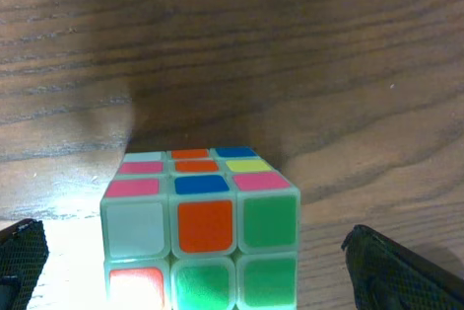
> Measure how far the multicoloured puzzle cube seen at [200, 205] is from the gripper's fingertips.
1.6 centimeters
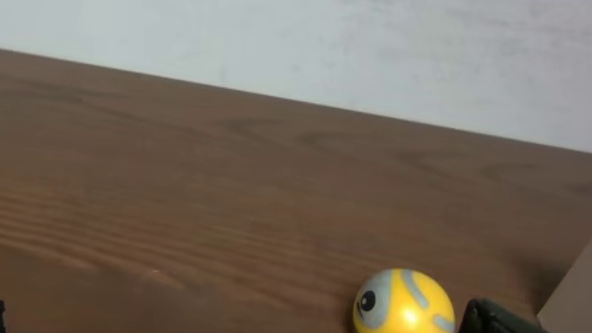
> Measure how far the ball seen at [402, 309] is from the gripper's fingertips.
20.3 centimeters
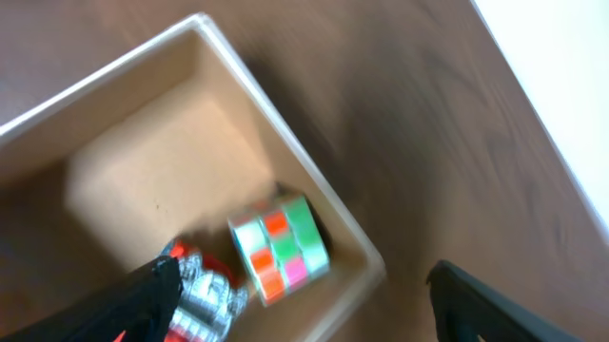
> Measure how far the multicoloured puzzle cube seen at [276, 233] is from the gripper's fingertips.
12.5 centimeters
